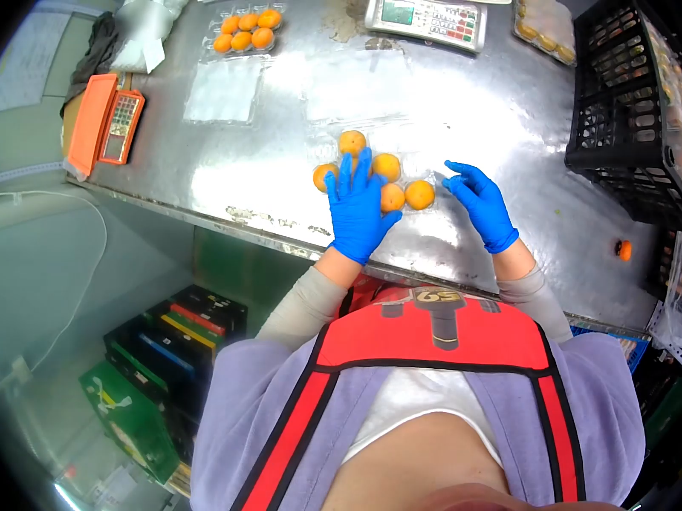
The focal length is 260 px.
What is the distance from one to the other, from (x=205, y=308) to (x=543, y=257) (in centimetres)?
151.1

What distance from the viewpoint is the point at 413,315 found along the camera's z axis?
0.25 m

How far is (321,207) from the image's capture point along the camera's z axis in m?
0.49

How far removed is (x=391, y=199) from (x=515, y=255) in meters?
0.22

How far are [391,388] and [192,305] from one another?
55.68 inches

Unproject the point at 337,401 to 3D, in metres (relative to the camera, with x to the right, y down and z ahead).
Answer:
(-0.003, 0.114, 0.183)

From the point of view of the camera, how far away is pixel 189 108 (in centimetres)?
47.8

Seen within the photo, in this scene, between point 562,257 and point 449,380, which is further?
point 562,257

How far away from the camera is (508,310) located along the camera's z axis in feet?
0.76

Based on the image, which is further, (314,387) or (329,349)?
(329,349)

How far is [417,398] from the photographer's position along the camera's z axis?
181 mm

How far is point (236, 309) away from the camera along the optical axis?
141.7 cm

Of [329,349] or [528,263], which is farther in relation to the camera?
[528,263]

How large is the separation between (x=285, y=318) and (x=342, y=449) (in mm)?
243

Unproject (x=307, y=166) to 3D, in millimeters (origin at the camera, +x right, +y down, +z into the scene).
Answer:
(-65, -170, 481)

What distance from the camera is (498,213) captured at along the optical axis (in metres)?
0.32

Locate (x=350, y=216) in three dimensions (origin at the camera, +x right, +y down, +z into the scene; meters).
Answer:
(0.015, -0.058, 0.391)

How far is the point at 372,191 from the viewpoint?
385 millimetres

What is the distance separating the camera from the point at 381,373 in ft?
0.65

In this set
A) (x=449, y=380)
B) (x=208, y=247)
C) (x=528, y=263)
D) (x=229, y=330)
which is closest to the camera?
(x=449, y=380)

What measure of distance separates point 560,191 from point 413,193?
0.34 meters

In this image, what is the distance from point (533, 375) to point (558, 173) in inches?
17.78

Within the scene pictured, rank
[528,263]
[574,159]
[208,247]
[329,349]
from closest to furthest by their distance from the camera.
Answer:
[329,349] → [528,263] → [574,159] → [208,247]
